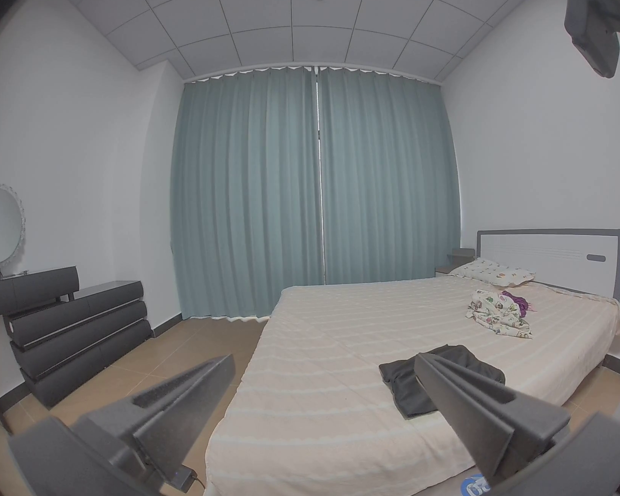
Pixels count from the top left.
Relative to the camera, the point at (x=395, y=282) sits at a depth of 161.9 cm.
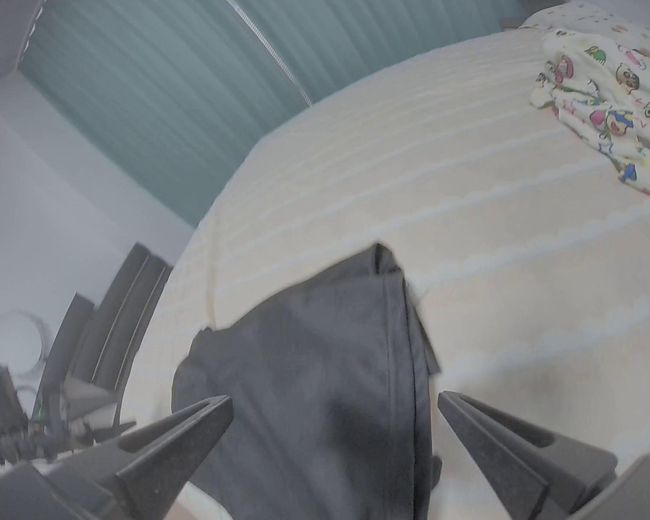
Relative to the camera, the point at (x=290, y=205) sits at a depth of 40.0 cm.
